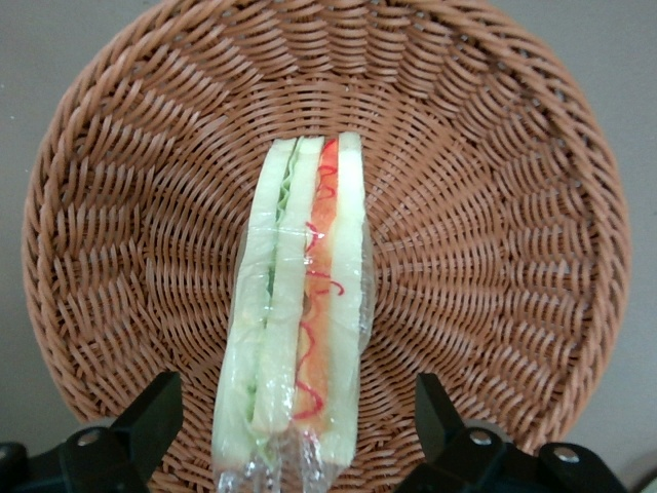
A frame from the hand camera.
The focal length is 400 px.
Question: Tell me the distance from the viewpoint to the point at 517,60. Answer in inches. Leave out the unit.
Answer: 6.7

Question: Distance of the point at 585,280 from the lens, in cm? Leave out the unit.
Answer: 19.3

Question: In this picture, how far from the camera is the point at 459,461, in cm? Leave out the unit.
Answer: 9.5

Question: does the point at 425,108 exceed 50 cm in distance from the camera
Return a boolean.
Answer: false

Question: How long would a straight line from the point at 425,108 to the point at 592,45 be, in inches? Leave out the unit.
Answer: 4.1

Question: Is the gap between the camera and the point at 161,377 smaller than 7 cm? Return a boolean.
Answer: false

